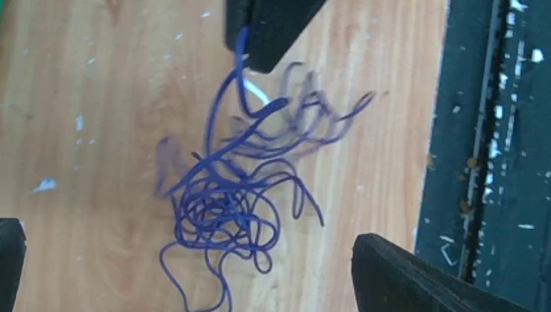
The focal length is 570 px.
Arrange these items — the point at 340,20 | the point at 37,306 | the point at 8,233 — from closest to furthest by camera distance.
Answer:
the point at 8,233, the point at 37,306, the point at 340,20

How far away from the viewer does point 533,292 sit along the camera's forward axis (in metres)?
0.370

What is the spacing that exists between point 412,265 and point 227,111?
236mm

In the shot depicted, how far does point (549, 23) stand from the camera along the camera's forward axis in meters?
0.382

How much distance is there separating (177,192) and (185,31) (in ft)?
0.321

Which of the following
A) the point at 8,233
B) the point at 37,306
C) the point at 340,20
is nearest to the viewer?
the point at 8,233

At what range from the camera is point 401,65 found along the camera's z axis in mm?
364

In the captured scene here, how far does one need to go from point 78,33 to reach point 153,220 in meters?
0.122

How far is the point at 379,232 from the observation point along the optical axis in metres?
0.357

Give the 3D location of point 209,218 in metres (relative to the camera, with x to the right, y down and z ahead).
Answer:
(-0.040, 0.038, 0.340)

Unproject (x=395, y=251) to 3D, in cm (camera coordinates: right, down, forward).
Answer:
(2.6, 2.2, 13.3)

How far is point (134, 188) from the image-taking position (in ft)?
1.096

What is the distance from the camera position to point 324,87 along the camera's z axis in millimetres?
356

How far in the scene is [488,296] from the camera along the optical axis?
0.107m

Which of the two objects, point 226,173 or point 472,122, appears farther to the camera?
point 472,122

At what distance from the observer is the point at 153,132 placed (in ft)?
1.108

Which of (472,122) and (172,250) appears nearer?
(172,250)

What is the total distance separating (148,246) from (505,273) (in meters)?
0.217

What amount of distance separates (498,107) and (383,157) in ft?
0.261

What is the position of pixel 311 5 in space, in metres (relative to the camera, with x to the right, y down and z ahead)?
(0.008, -0.035, 0.138)

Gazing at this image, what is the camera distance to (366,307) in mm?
141

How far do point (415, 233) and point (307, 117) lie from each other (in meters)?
0.096

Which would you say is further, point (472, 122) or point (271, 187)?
point (472, 122)
